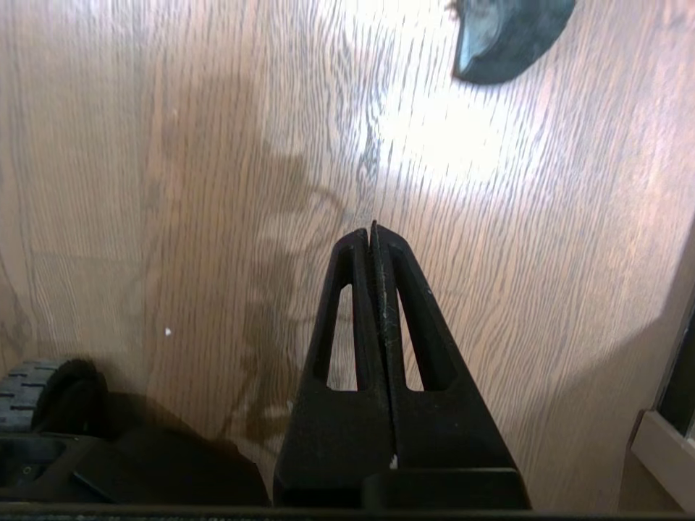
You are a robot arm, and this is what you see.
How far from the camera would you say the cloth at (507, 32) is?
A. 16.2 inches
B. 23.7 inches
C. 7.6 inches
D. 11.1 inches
A
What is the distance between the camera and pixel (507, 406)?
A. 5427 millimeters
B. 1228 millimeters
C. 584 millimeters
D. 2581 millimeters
C
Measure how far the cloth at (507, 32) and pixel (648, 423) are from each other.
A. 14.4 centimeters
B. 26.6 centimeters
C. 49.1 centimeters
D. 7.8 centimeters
C
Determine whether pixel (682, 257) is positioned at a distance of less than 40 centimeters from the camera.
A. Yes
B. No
B
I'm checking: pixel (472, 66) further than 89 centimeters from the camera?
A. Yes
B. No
B
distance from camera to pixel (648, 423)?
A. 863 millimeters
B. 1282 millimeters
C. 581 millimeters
C
